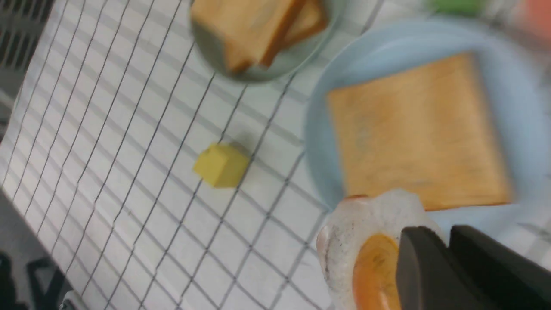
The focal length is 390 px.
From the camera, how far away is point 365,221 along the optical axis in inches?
5.88

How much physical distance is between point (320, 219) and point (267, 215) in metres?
0.061

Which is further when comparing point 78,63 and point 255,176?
point 78,63

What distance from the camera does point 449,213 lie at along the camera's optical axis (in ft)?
0.983

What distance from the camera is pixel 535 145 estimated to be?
0.269 m

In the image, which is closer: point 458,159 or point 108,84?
point 458,159

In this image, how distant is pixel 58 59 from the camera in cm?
63.3

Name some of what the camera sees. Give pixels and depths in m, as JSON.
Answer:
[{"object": "toast", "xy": [417, 128], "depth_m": 0.293}, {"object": "egg", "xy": [361, 254], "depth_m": 0.148}]

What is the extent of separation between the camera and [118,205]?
20.61 inches

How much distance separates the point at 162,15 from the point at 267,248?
0.331 m

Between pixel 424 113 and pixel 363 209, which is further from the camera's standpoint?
pixel 424 113

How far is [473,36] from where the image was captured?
0.941ft

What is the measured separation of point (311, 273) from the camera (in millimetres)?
363

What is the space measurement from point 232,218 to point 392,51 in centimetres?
23.0

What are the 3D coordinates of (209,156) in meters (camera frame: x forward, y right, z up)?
(0.391, -0.074, 0.005)

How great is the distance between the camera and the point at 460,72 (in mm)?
287

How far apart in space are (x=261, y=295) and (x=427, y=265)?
324 mm

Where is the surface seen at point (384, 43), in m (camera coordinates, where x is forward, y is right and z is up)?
(0.332, 0.086, 0.101)
